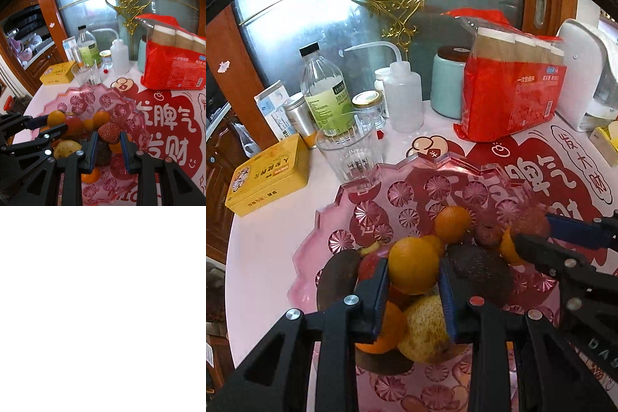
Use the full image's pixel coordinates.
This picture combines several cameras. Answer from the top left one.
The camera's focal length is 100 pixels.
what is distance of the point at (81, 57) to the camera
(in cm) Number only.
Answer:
38.2
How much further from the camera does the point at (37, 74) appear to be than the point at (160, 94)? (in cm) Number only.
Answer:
77.2
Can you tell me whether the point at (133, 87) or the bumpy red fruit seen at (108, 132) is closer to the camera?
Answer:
bumpy red fruit seen at (108, 132)
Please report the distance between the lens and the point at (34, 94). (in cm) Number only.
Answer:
99.0
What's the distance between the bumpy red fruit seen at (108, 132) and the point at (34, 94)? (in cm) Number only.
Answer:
124.3
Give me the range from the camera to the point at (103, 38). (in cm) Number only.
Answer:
36.8
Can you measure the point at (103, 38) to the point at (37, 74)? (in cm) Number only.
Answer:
109.5
